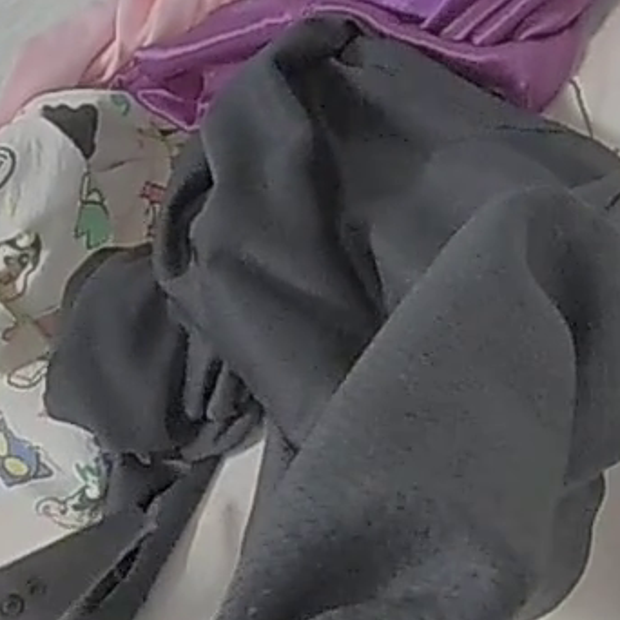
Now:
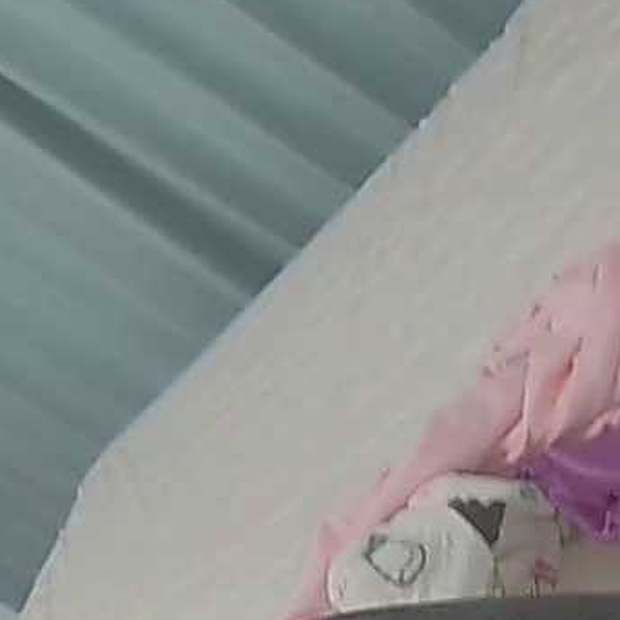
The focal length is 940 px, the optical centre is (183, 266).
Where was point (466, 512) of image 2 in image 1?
[58, 119]
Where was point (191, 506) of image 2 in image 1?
out of view
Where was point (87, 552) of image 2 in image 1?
out of view
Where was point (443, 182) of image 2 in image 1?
out of view
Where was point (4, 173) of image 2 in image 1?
out of view
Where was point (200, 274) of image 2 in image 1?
out of view
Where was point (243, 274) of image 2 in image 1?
out of view
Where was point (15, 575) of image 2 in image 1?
out of view
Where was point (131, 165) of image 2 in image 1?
out of view
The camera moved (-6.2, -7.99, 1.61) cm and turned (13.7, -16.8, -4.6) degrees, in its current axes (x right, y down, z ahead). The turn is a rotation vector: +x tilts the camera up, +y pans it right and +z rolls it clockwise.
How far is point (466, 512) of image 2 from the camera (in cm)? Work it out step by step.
Same point in image 1: (58, 119)
Lens distortion: too large to triangulate
Estimated depth ≈ 43.3 cm
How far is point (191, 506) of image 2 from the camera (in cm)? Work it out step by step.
Same point in image 1: out of view, so can't triangulate
Estimated depth ≈ 119.6 cm
